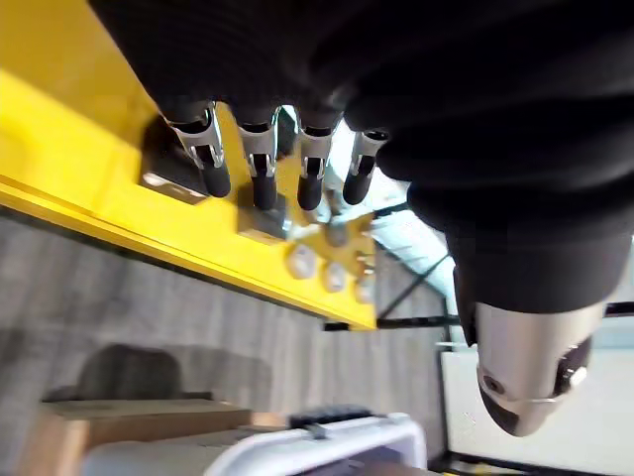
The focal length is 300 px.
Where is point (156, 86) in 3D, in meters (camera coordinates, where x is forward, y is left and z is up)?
(0.086, 0.048, 0.046)

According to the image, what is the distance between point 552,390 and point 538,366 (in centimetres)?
2.4

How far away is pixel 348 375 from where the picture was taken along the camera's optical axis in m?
1.171

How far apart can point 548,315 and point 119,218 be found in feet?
1.551

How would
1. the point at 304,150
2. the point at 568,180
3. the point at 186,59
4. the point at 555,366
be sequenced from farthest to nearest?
the point at 304,150 → the point at 555,366 → the point at 186,59 → the point at 568,180

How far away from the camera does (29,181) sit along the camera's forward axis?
1.105 ft

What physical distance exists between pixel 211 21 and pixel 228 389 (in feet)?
2.790

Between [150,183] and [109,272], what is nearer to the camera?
[150,183]

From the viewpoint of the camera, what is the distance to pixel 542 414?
130mm

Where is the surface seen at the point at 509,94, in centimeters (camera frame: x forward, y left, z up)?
(4.7, -3.0, 2.4)

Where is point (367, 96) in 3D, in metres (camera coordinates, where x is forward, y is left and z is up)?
(0.062, -0.009, 0.031)

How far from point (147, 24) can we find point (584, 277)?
0.112m

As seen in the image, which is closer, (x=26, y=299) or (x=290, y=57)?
(x=290, y=57)

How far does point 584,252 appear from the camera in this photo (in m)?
0.061

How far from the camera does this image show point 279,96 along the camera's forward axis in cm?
7.6

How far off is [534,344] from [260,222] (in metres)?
0.561

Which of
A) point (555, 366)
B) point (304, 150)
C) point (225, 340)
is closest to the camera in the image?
point (555, 366)

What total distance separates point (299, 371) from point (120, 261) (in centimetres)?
61.4

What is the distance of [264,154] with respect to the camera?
15.2 cm

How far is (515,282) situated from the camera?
0.240 ft

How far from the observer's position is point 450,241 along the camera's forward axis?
76mm

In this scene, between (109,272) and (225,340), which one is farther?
(225,340)

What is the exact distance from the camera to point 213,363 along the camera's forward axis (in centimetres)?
75.0
